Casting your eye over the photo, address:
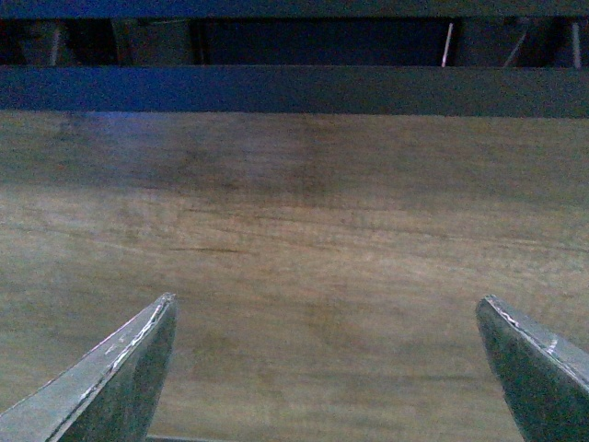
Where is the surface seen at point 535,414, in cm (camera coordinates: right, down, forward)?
(5.3, 4.2, 8.0)

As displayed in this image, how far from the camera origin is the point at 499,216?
26.8cm

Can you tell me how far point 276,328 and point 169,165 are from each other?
0.562 feet

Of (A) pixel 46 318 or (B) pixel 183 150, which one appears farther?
(A) pixel 46 318

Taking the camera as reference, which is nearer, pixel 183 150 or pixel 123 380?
pixel 123 380

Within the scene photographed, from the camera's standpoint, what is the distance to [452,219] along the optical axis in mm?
272

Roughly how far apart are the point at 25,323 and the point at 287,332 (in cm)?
26.3

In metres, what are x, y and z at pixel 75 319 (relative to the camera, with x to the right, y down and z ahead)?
(-0.212, 0.091, 0.353)

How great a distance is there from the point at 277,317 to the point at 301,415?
14.3 cm

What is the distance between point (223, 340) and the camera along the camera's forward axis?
0.35 m

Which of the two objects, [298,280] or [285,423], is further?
[285,423]

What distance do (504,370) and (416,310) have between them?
0.23 meters

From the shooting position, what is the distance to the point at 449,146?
0.25 m

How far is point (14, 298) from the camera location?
0.35 meters

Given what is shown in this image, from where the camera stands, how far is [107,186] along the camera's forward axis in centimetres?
28.5

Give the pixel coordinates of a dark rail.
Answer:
[294, 89]

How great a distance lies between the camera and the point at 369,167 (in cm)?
25.9

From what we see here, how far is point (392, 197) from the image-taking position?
26.8cm
